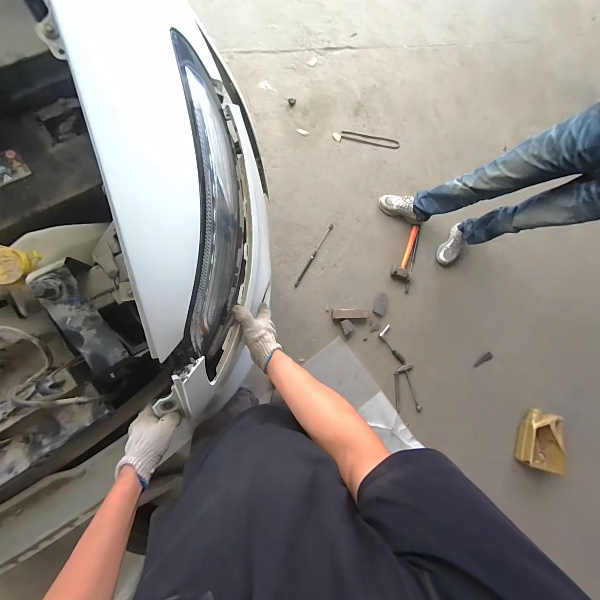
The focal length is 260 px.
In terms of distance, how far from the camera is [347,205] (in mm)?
1457

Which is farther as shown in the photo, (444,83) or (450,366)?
(444,83)

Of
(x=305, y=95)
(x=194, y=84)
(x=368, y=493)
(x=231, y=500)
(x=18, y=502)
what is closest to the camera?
(x=368, y=493)

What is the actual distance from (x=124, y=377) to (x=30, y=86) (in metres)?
0.55

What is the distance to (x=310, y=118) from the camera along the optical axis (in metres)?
1.48

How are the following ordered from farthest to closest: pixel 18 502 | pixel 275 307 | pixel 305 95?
pixel 305 95 → pixel 275 307 → pixel 18 502

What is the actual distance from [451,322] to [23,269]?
5.316ft

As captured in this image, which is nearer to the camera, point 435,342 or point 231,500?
point 231,500

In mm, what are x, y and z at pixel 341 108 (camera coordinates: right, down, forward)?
(241, -1115, 1497)

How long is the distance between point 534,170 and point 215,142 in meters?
1.05

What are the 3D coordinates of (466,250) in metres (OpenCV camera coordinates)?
(0.951, -0.285, 1.475)

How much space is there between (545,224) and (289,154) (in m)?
1.21

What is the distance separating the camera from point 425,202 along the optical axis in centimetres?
129.8

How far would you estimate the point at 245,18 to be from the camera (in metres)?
1.45

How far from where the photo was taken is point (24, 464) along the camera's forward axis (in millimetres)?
433

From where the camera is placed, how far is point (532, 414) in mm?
1434

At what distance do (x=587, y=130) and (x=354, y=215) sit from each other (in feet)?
2.87

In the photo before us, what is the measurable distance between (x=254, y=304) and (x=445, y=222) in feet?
4.52

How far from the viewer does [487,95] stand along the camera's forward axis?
150.2cm

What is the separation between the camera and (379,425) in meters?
1.32

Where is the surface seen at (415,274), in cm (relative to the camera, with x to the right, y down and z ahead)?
(63.6, -14.3, 142.5)

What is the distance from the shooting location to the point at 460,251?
56.14 inches

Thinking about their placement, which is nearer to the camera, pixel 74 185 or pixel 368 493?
pixel 368 493
